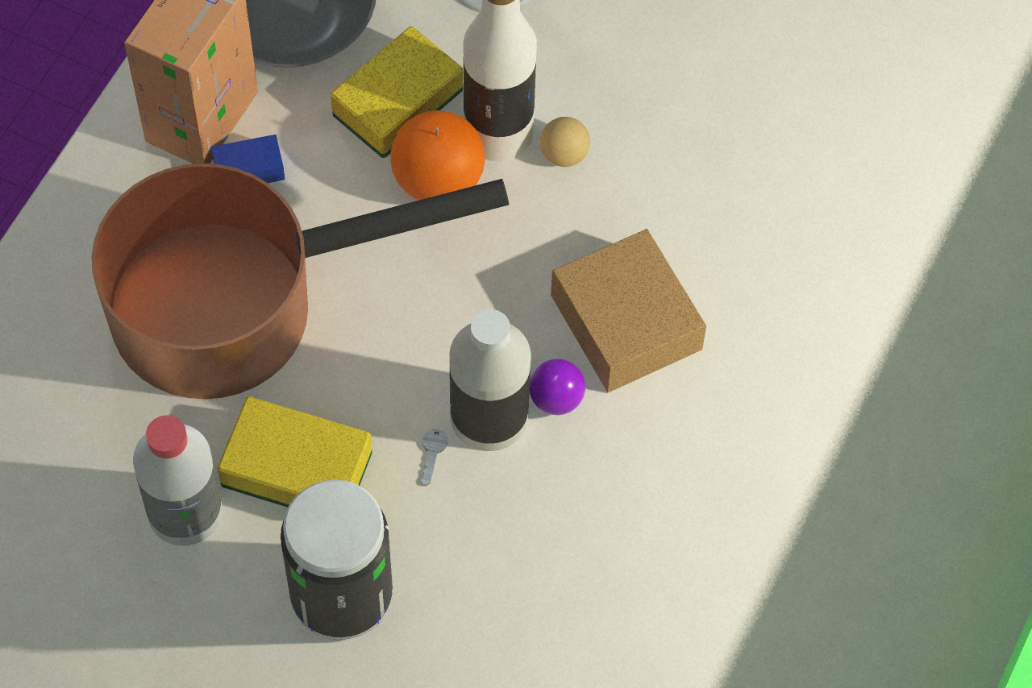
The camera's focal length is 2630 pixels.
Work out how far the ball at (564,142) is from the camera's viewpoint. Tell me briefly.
Somewhere near 2.22m.
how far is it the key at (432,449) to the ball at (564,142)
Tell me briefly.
That's roughly 0.29m.
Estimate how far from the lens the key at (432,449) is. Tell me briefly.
The key at (432,449) sits about 2.13m away.
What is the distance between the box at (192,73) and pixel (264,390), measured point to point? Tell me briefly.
Somewhere around 0.26m.
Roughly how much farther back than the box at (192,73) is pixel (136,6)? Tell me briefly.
Depth difference is 0.97m.
